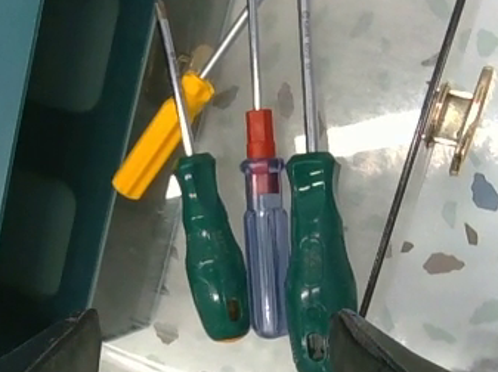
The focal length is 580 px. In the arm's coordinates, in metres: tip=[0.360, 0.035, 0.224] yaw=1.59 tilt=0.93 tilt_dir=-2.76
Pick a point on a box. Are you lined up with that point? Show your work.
Box: pixel (383, 19)
Where the gripper would land if lowered vertically: (323, 286)
Offset right in the image ≈ 0.007 m
Offset up in the image ≈ 0.143 m
Image right, in the arm's axes = (cos(yaw), sin(yaw)) = (cos(1.59), sin(1.59)) = (-0.019, 1.000)
Image up, in the arm's axes = (-sin(yaw), cos(yaw)) = (-1.000, -0.019)
Move = offset right × image right + offset up × image up = 0.007 × (-0.019, 1.000) + 0.143 × (-1.000, -0.019) = (-0.143, 0.004) m
Target = tip + move = (0.360, 0.035) + (-0.143, 0.004) = (0.217, 0.039) m
Distance to move = √((-0.143)² + 0.004²) = 0.143 m
Lined up (within 0.02 m)? 0.143 ≥ 0.02, so no
